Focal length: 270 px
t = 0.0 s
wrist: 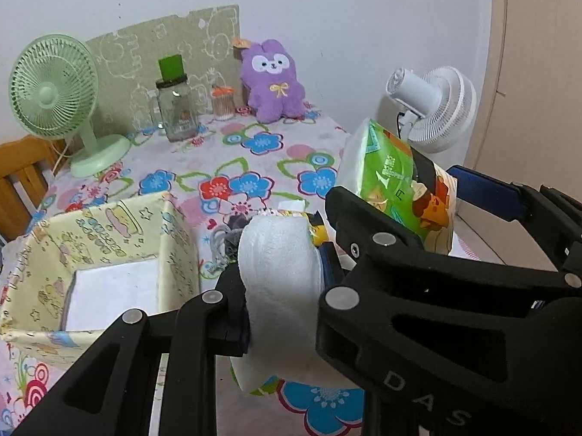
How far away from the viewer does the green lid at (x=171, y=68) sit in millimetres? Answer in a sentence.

From the viewpoint of this photo, the green lid at (x=171, y=68) is 475 mm away.

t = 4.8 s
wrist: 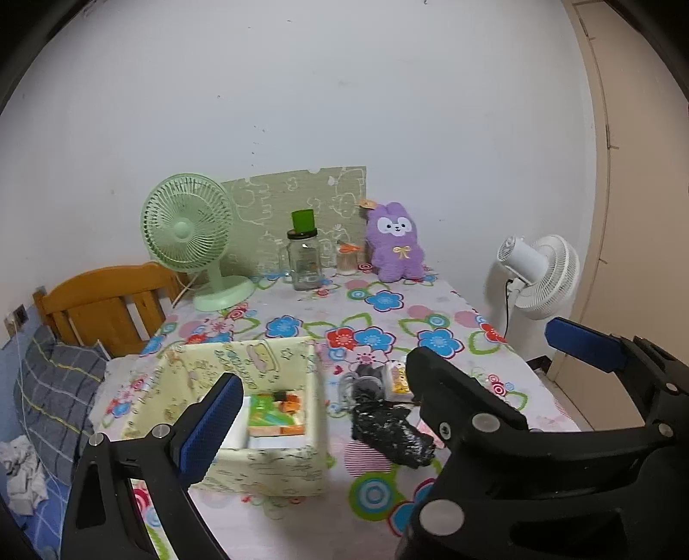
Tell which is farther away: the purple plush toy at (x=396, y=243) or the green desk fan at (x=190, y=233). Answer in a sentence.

Of the purple plush toy at (x=396, y=243) and the green desk fan at (x=190, y=233), the one sitting further away is the purple plush toy.

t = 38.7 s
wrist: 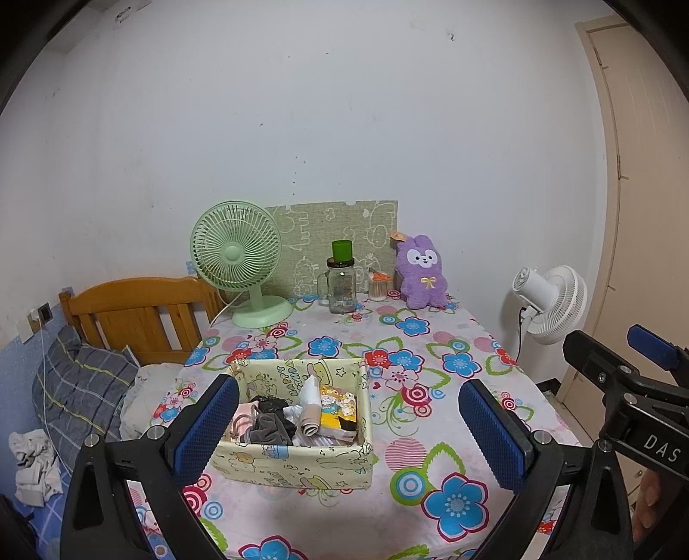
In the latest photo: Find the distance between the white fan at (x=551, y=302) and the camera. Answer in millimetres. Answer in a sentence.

Looking through the camera, the white fan at (x=551, y=302) is about 683 mm away.

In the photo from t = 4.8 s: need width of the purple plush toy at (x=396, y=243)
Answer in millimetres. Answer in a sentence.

The purple plush toy at (x=396, y=243) is roughly 138 mm across.

